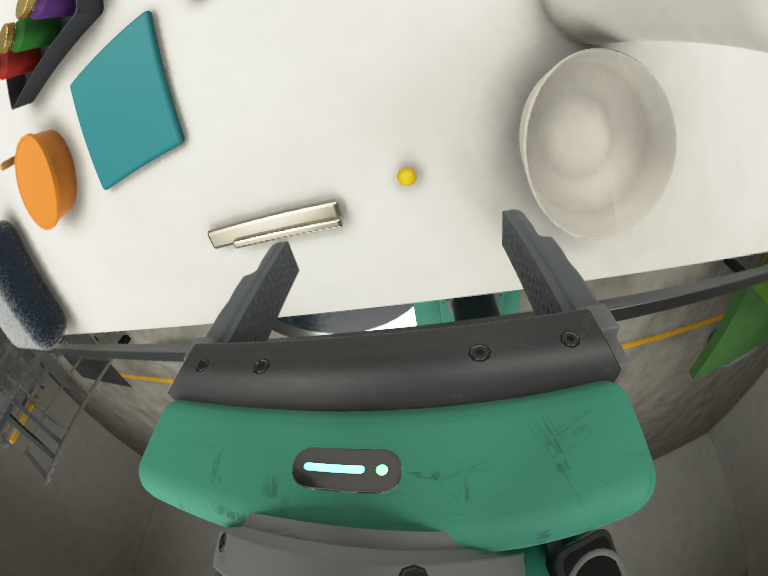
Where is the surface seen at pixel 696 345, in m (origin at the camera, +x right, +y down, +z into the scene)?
(2.752, 0.506, 1.568)

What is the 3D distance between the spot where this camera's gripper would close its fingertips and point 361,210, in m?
0.177

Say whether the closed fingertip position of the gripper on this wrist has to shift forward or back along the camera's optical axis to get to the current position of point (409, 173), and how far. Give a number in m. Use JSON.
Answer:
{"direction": "forward", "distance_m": 0.119}

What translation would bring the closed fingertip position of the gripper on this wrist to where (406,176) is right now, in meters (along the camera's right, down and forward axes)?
(0.016, -0.082, 0.120)

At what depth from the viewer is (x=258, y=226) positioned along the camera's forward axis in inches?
12.51

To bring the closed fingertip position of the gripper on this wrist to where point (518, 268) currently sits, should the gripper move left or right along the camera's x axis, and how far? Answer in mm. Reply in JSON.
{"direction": "right", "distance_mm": 53}

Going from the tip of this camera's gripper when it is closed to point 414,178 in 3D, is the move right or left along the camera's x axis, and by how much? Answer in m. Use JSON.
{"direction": "right", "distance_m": 0.024}

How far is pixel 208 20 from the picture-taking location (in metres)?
0.180

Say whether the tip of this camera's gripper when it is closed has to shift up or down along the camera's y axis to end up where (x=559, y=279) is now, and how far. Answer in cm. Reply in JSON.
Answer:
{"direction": "down", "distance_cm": 2.1}

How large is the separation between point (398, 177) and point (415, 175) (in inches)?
0.65

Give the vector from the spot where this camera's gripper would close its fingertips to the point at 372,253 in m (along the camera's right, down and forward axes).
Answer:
(-0.018, -0.016, 0.197)

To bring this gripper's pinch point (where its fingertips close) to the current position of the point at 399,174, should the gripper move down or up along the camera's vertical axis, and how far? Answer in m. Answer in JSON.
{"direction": "up", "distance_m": 0.085}

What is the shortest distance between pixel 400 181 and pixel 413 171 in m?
0.016

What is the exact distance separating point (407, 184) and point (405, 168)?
0.016m

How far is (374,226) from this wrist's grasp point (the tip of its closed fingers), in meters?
0.181

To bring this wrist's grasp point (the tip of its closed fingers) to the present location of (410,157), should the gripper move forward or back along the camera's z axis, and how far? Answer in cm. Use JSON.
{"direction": "forward", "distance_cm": 12.6}

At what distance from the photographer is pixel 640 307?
1.125 feet

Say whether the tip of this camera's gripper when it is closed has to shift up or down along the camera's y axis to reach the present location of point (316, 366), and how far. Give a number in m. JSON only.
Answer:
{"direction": "down", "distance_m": 0.042}

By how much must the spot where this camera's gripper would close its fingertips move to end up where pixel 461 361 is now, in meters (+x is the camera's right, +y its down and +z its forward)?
(0.011, 0.039, -0.093)

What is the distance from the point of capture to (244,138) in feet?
0.873
